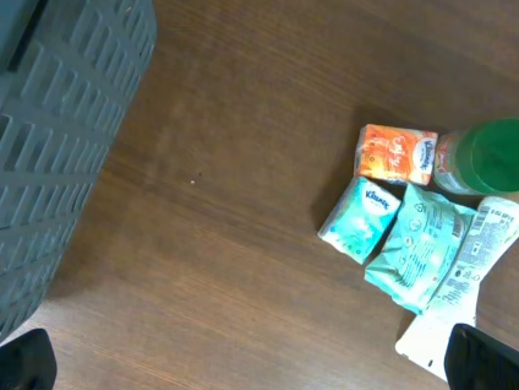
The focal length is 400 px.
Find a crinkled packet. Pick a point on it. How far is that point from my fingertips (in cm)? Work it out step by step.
Where the fingertips would meet: at (249, 349), depth ≈ 9.5 cm
Crinkled packet: at (408, 269), depth ≈ 38.2 cm
Forward = object depth − fingertip depth = 38.2 − 9.5 = 28.7 cm
Right of the fingertips ≈ 15.0 cm
Down from the fingertips ≈ 2.5 cm
Total distance = √(forward² + right² + down²) = √(28.7² + 15.0² + 2.5²) = 32.5 cm
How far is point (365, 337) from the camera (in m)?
0.428
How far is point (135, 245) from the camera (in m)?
0.418
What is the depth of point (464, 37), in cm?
42.1
